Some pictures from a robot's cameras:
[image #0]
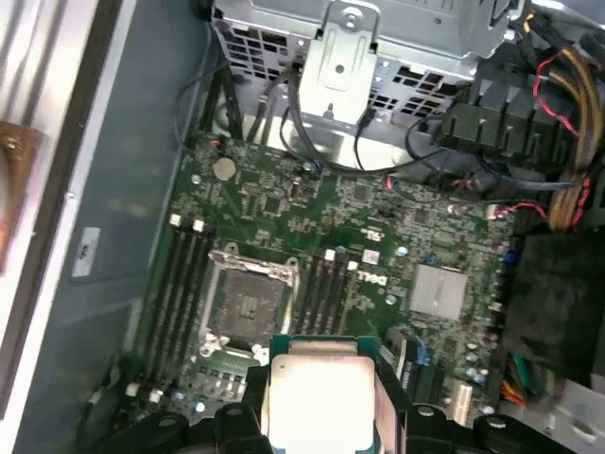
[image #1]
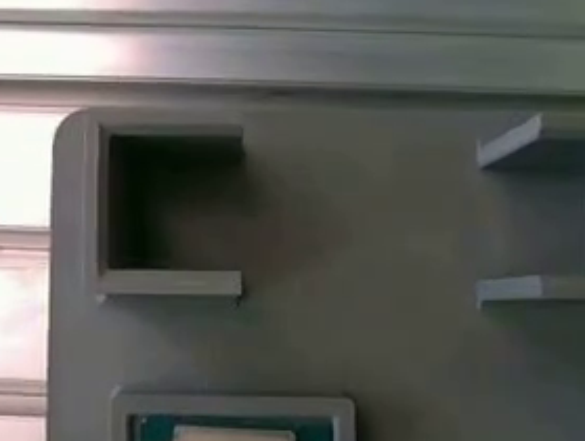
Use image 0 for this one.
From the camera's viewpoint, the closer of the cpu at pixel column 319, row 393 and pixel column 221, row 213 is the cpu at pixel column 319, row 393.
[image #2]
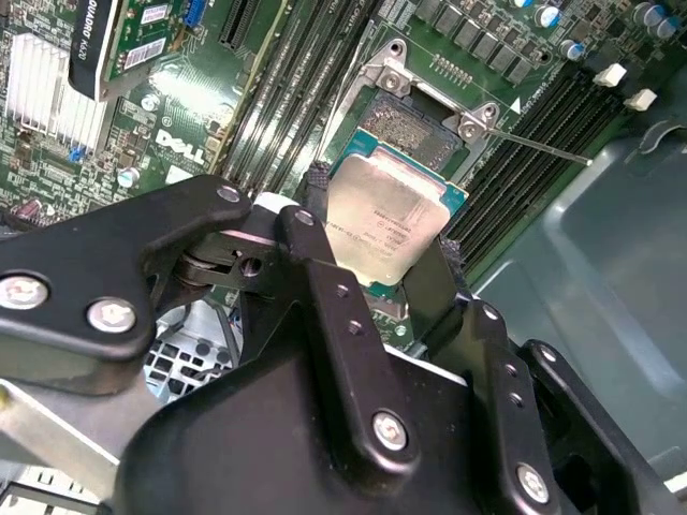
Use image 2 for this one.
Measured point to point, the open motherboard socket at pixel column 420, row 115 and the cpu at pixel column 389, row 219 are 8.8 cm apart.
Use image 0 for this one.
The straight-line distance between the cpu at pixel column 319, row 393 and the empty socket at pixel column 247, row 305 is 18.6 cm.
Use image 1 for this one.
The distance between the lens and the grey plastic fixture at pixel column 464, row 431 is 21.1 cm.
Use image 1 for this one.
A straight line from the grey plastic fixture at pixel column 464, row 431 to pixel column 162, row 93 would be 11.5 cm long.
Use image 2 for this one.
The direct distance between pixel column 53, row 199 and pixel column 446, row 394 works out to 25.3 cm.
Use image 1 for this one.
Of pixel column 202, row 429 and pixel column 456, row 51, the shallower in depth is pixel column 202, row 429.
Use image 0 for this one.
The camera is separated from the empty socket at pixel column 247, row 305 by 32.8 cm.
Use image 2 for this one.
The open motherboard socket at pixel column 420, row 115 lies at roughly 20.9 cm from the camera.
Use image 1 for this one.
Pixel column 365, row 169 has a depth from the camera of 21.5 cm.
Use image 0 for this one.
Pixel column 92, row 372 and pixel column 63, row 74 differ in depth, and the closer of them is pixel column 92, row 372.
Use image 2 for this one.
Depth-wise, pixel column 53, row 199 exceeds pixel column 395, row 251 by 9.2 cm.
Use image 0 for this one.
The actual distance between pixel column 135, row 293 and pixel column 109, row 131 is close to 15.7 cm.
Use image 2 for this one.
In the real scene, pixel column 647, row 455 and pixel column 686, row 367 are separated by 3.2 cm, point to point.
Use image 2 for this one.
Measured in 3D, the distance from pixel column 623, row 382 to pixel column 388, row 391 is 13.5 cm.
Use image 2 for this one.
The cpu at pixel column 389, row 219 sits 14.5 cm from the camera.
